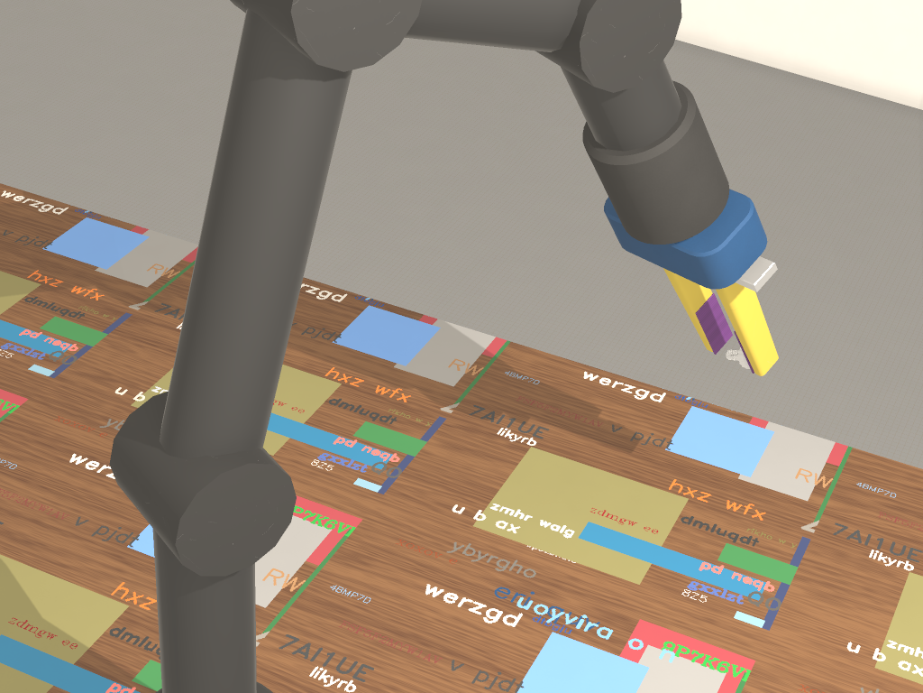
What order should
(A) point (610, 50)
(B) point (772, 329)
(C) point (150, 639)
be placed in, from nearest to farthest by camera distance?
(A) point (610, 50), (C) point (150, 639), (B) point (772, 329)

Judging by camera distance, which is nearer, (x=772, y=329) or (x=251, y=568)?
(x=251, y=568)

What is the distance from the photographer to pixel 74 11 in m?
3.731

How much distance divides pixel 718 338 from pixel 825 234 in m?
2.260

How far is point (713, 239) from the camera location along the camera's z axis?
2.582 ft

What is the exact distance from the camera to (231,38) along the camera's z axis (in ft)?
12.006

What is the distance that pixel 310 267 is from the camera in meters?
2.873

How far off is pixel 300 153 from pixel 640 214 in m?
0.219

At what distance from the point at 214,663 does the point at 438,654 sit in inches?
7.04

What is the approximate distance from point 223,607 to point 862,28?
3.106 metres

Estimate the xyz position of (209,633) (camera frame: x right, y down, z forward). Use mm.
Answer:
(-111, 127, 725)

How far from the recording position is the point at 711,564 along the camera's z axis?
3.141ft

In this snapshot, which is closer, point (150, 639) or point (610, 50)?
point (610, 50)

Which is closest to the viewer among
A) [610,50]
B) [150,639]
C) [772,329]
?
[610,50]

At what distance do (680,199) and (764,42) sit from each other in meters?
3.040

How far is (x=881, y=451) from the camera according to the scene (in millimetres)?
2527

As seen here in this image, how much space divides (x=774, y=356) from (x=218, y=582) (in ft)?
1.103

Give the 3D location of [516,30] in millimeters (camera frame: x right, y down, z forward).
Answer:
(23, -129, 667)

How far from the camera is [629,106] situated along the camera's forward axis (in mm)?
735

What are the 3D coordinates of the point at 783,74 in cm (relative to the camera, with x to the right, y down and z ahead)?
(72.4, -61.1, 368.0)

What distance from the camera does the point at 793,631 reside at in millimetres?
915

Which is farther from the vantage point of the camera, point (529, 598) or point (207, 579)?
point (529, 598)

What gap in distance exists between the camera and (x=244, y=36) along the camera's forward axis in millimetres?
610
